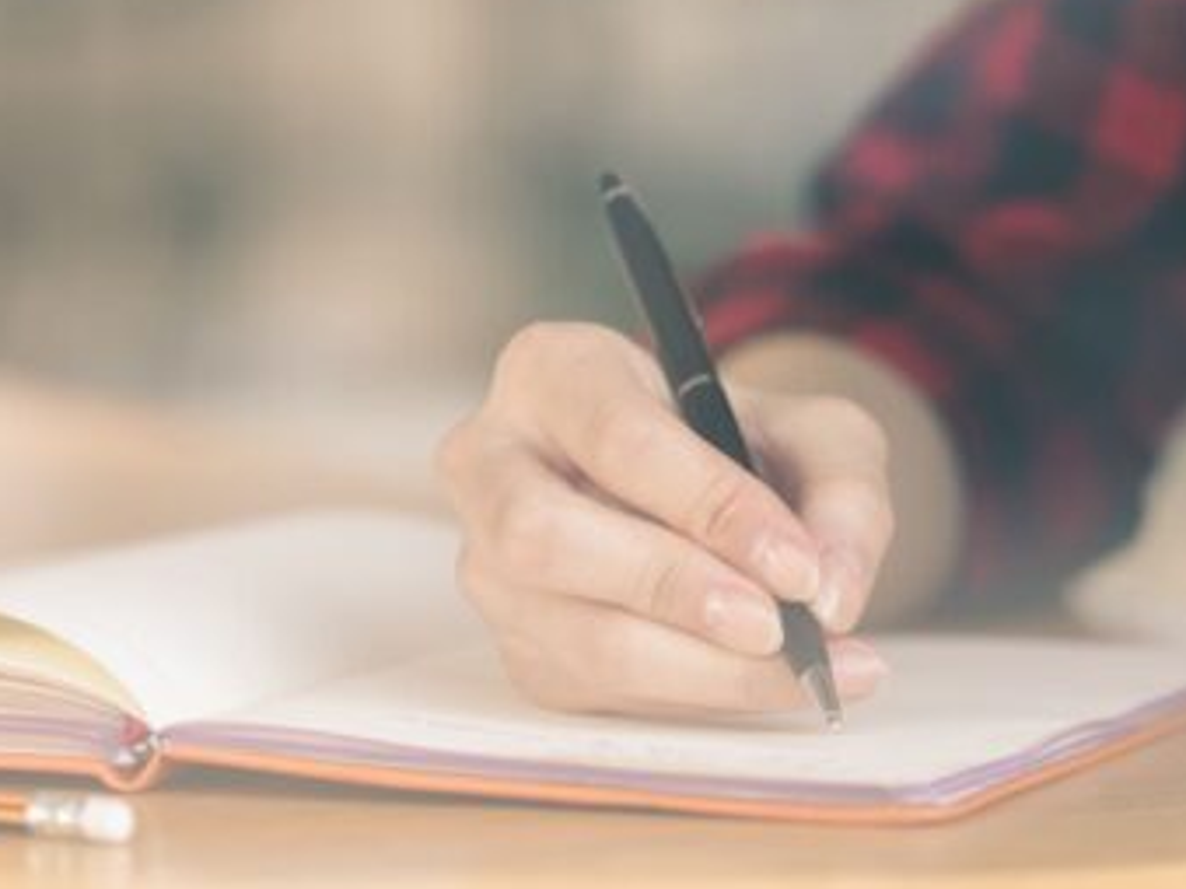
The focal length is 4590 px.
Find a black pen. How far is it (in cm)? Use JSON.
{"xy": [701, 404], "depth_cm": 99.0}
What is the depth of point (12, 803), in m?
0.896
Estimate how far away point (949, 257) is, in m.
1.347
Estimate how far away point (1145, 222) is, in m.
1.406
